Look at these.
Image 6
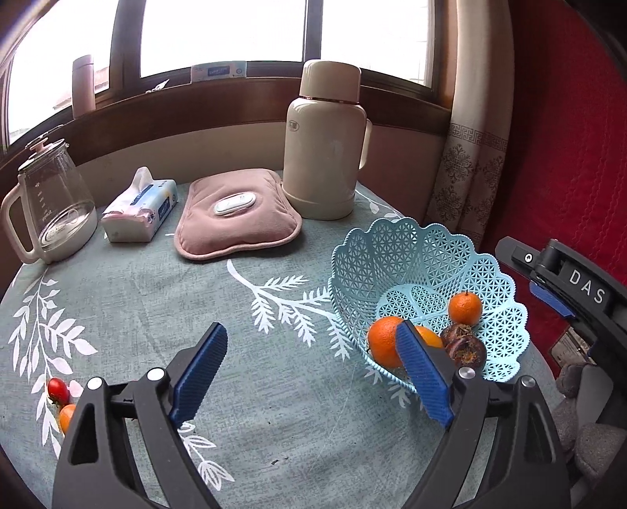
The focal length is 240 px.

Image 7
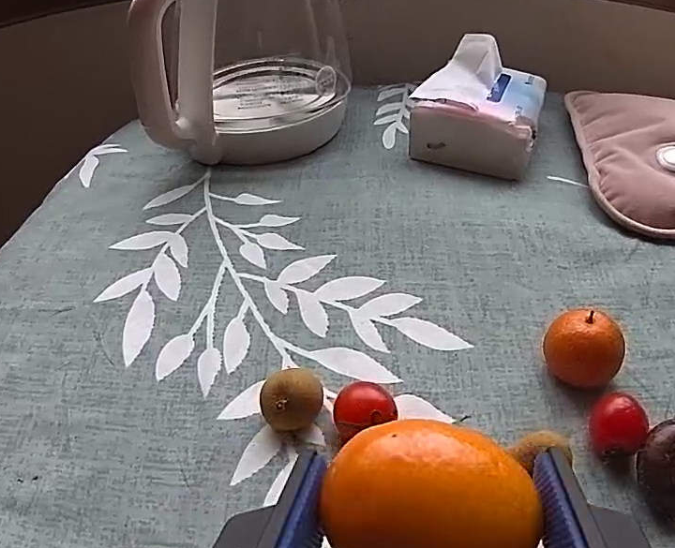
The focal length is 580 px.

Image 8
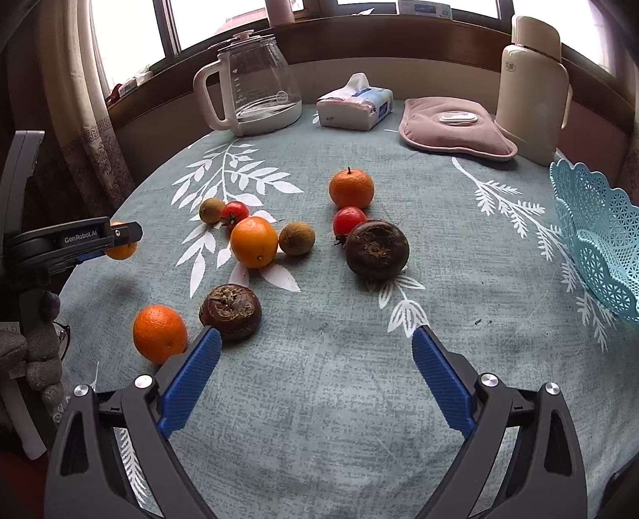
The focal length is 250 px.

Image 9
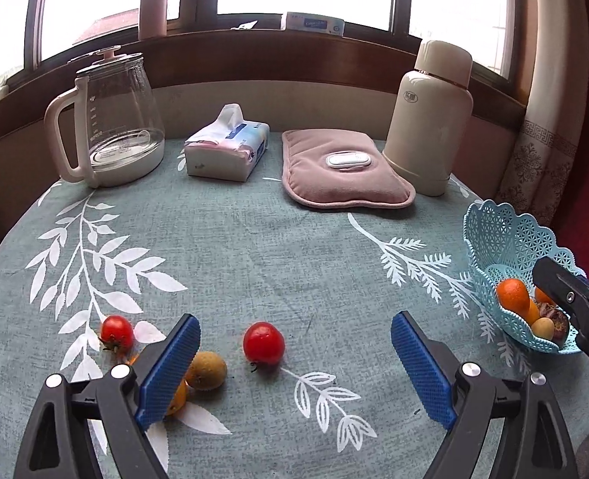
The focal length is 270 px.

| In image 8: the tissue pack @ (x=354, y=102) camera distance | 32.3 cm |
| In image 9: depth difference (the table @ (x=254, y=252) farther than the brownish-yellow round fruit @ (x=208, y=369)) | 10.8 cm |
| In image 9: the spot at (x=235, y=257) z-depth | 23.8 cm |
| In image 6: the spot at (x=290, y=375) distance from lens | 17.8 cm |
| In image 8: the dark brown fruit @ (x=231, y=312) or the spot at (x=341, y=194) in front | The dark brown fruit @ (x=231, y=312) |
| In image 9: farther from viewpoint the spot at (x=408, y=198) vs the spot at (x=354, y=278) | The spot at (x=408, y=198) |
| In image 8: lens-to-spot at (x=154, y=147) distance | 69.7 cm |
